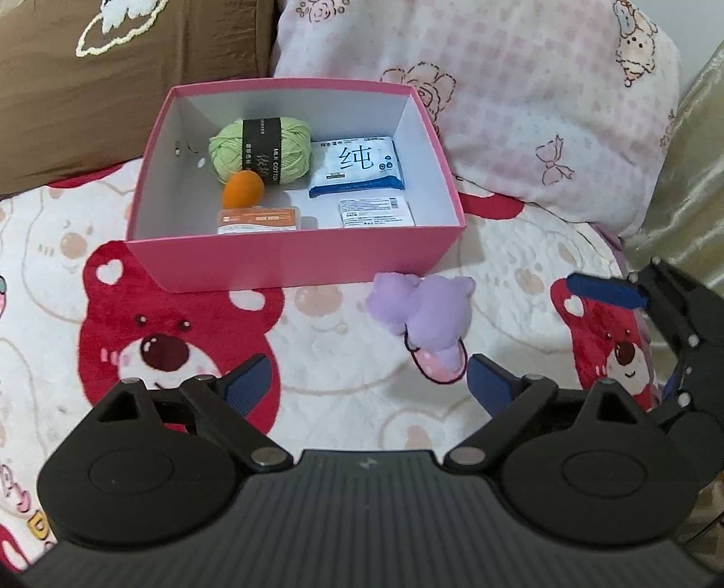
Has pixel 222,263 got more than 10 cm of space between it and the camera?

yes

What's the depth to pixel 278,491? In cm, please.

4.9 cm

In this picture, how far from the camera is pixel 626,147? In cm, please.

36.3 cm

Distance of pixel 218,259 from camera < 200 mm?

no

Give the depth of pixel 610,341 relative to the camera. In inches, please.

14.6 in

